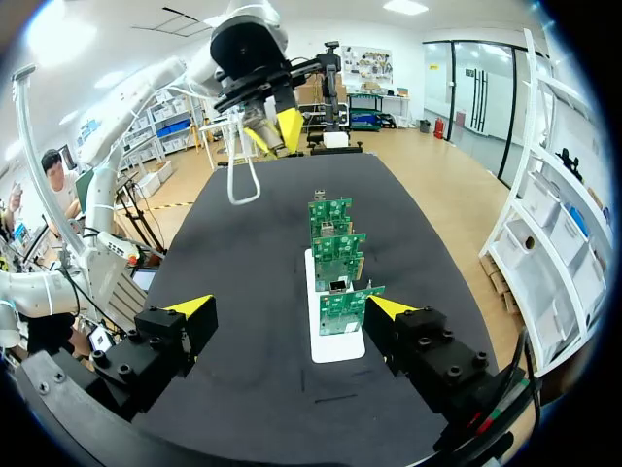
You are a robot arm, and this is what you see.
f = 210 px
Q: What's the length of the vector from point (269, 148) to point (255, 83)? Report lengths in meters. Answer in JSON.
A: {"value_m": 0.10}
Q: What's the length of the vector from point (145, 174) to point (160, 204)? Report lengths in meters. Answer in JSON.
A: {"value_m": 1.16}
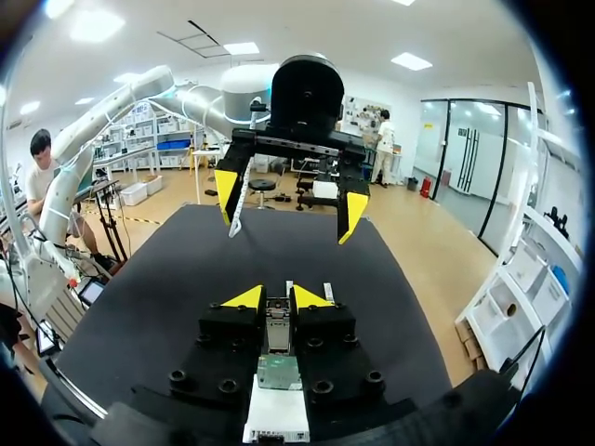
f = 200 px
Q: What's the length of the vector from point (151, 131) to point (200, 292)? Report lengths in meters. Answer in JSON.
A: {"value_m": 4.59}
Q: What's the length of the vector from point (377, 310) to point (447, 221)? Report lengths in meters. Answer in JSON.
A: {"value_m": 3.23}
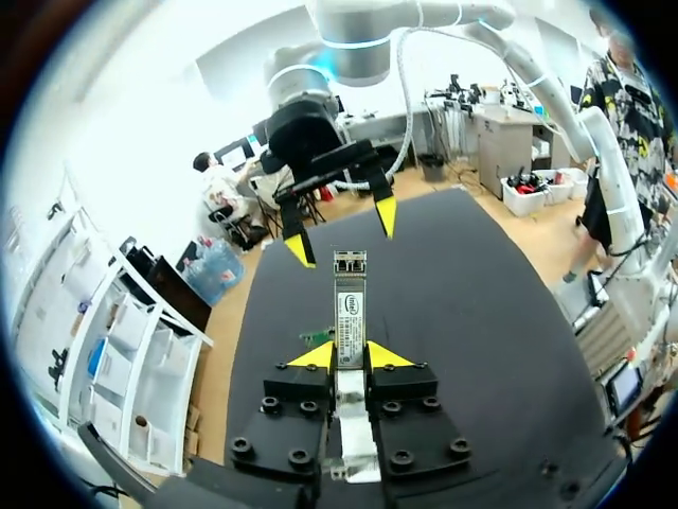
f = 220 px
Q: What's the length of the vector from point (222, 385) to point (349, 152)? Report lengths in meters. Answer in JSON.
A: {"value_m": 1.60}
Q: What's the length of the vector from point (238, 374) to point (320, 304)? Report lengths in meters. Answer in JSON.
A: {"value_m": 0.25}
